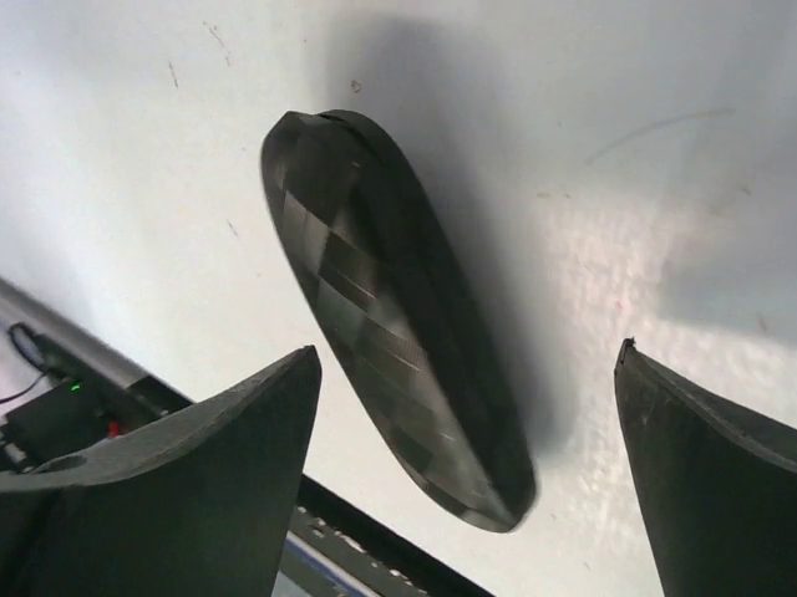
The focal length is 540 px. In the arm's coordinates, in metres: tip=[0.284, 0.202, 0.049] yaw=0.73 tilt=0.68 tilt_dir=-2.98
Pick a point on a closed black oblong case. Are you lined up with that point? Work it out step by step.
Closed black oblong case: pixel (394, 317)
Spot straight below the gripper: (536, 296)
Error right in the image ≈ -0.023 m
Error up in the image ≈ 0.007 m, after correcting for the viewing angle (in raw pixels, the point is below the landing spot)
Image right, in the arm's axes = (cos(yaw), sin(yaw)) = (cos(0.73), sin(0.73)) = (0.745, 0.667)
Image up, in the arm's axes = (-sin(yaw), cos(yaw)) = (-0.667, 0.745)
Move = error right × image right + error up × image up = -0.023 × (0.745, 0.667) + 0.007 × (-0.667, 0.745) = (-0.022, -0.010) m
Goal = tip + move = (0.284, 0.202) + (-0.022, -0.010) = (0.262, 0.192) m
Distance to move = √((-0.022)² + (-0.010)²) = 0.024 m
Lined up (within 0.02 m)? 0.024 ≥ 0.02, so no
